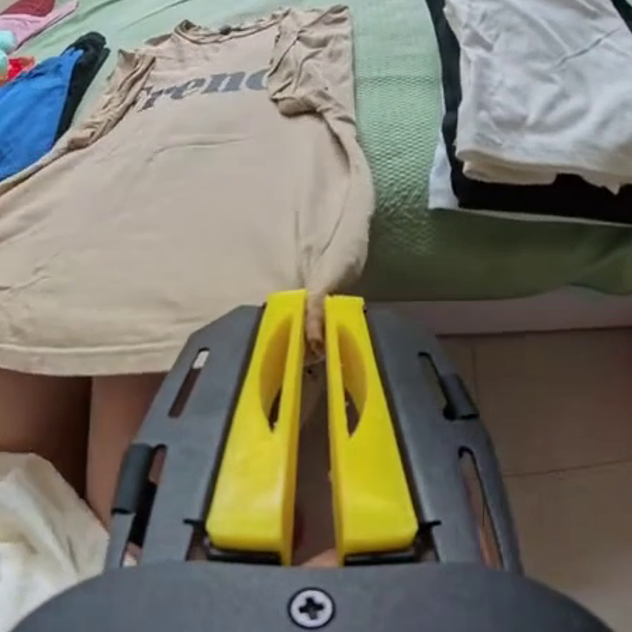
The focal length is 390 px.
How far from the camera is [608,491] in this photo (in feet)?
1.994

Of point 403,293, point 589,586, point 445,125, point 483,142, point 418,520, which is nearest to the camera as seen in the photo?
point 418,520

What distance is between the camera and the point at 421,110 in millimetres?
422

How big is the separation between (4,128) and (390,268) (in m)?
0.690

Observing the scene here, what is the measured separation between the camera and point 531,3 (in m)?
0.326

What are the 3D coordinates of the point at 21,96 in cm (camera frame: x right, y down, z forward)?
(-55.3, -40.4, 54.3)

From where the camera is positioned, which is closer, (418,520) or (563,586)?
(418,520)

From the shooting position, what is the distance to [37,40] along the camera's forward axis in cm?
82.7

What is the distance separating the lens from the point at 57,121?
0.523 meters

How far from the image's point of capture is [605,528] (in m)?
0.581

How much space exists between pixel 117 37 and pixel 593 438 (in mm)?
1319

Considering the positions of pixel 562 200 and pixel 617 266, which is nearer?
pixel 562 200

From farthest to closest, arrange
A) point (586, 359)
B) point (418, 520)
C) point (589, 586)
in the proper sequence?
point (586, 359) → point (589, 586) → point (418, 520)

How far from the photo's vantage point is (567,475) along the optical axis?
2.101ft

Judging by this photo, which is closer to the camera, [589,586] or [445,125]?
[445,125]

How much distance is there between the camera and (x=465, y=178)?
0.323 metres

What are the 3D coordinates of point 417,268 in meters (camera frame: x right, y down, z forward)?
(0.109, -0.052, 0.413)

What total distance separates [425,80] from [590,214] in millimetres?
274

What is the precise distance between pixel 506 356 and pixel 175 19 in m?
0.993

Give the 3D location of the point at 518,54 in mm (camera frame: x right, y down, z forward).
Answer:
(211, -273, 322)

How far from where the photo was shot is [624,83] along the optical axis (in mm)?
287

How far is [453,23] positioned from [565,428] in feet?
2.410

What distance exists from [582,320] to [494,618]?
831mm
